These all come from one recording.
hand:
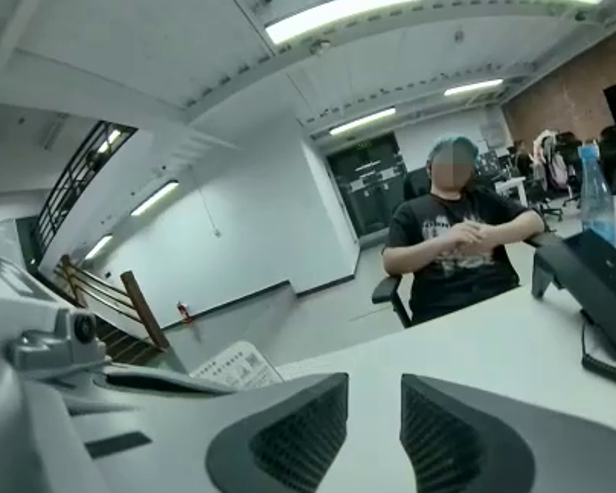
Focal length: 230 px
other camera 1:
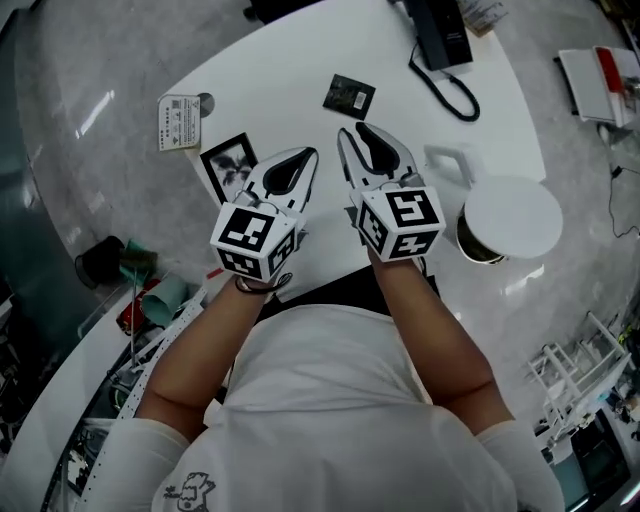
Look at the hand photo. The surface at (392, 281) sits 79.0 centimeters from the camera.
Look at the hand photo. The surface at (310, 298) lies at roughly 370.6 centimeters from the camera.
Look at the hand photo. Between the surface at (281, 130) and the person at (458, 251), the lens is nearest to the person at (458, 251).
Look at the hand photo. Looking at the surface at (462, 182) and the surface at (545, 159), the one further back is the surface at (545, 159).
